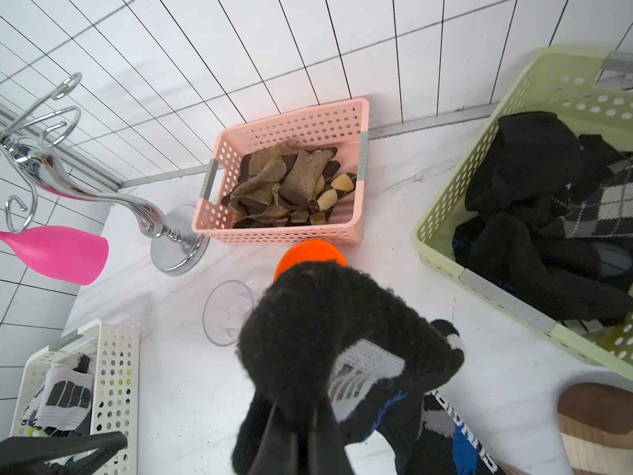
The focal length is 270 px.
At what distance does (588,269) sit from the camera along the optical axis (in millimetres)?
277

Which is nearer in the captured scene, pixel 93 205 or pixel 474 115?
pixel 474 115

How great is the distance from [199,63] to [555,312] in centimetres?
56.9

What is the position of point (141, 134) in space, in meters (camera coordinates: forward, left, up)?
(0.590, 0.407, 0.221)

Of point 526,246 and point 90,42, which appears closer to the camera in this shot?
point 526,246

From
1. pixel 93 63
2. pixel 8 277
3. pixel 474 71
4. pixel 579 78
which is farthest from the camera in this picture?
pixel 8 277

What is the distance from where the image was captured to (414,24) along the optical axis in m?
0.36

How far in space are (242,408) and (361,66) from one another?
51.5 centimetres

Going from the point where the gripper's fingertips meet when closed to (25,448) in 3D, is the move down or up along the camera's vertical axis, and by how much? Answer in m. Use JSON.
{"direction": "down", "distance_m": 0.096}

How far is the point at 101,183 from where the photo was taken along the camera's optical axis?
73.3cm

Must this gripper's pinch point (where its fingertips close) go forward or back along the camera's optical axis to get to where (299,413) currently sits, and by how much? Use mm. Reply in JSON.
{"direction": "back", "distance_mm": 24}

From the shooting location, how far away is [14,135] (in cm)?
30.9

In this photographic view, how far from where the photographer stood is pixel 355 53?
15.56 inches

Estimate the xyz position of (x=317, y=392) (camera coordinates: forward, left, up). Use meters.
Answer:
(0.074, 0.000, -0.040)

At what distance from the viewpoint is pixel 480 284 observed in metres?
0.28

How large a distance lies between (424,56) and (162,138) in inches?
21.65

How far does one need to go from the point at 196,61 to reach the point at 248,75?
8.4 centimetres

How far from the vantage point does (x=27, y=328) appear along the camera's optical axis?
582mm

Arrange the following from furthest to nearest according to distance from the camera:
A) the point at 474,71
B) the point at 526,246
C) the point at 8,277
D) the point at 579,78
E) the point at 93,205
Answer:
the point at 93,205 → the point at 8,277 → the point at 474,71 → the point at 579,78 → the point at 526,246

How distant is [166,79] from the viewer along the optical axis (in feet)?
1.50

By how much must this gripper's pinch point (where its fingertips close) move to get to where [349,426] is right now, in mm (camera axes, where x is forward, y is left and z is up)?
(7, -17, -16)

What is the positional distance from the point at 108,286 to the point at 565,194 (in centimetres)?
83.6

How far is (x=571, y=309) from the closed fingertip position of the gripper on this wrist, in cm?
30.3

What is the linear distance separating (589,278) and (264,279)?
399 millimetres

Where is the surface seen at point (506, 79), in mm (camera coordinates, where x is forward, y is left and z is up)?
(409, -280, 217)

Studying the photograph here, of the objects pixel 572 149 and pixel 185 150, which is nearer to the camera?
pixel 572 149

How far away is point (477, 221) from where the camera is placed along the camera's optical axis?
356 millimetres
